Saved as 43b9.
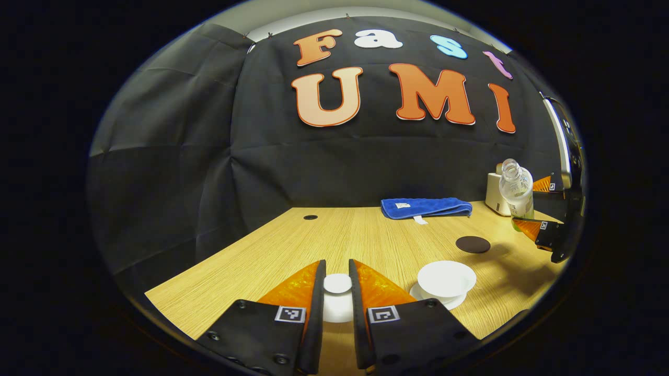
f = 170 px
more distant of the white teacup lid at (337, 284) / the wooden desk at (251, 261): wooden desk
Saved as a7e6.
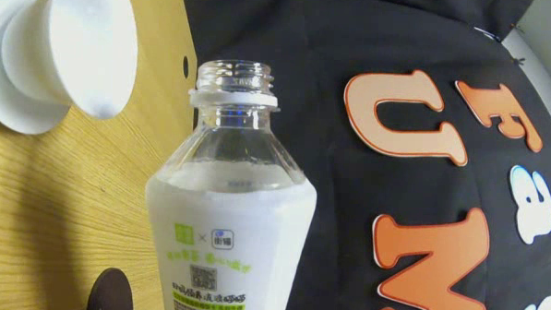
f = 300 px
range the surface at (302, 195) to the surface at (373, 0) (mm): 829
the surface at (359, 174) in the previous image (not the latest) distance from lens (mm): 675
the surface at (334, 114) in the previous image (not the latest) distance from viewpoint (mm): 618
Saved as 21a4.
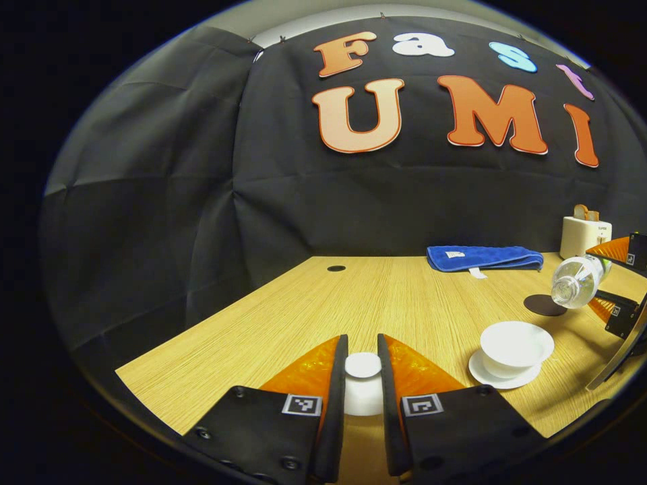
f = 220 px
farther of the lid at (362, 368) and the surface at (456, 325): surface at (456, 325)
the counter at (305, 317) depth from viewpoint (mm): 366
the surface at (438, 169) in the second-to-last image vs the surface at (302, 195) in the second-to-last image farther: surface at (438, 169) in the second-to-last image
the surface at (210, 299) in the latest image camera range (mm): 608
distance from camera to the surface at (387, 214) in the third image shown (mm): 655
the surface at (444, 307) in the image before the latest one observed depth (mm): 439
